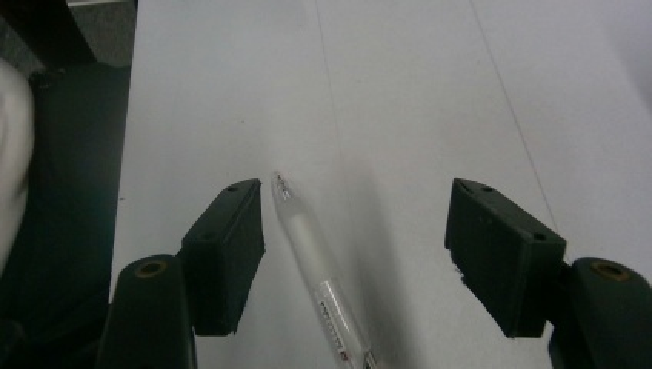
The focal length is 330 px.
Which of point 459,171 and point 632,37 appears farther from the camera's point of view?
point 632,37

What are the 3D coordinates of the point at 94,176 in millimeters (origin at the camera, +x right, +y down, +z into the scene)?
(-181, -7, 261)

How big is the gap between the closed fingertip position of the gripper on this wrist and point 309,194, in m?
0.05

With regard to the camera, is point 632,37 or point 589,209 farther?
point 632,37

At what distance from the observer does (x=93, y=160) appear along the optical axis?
0.872 ft

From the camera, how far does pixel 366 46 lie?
18.7 cm

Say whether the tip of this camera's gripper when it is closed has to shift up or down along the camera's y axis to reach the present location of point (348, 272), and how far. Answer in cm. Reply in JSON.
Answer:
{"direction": "down", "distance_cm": 3.0}

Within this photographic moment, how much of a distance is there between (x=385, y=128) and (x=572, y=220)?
96mm

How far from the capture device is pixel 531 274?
6.9cm

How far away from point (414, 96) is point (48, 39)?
401 mm

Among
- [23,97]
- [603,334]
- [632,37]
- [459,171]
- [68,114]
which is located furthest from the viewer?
[68,114]

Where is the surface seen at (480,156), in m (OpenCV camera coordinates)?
(0.077, -0.014, 0.163)

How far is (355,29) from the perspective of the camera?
19.2 centimetres

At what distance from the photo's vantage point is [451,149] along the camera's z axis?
165mm

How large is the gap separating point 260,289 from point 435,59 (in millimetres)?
151

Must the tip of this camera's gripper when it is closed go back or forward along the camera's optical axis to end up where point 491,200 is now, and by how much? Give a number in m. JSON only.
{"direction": "back", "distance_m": 0.028}

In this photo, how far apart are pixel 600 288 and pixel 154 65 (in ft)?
0.69

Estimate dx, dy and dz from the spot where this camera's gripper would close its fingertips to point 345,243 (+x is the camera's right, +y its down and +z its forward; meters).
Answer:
(0.000, 0.018, 0.038)

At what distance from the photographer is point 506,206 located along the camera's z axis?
0.267 feet

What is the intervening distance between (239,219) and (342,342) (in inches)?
3.28

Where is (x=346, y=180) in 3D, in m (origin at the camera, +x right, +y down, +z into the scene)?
(0.011, -0.002, 0.161)

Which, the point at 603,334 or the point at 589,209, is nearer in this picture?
the point at 603,334

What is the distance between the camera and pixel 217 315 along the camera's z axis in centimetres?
7.1

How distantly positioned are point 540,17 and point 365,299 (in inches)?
7.43

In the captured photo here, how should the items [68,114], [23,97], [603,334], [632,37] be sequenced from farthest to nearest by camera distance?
[68,114] → [23,97] → [632,37] → [603,334]

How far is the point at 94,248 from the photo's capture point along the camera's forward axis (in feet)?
0.80

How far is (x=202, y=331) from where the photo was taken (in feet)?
0.24
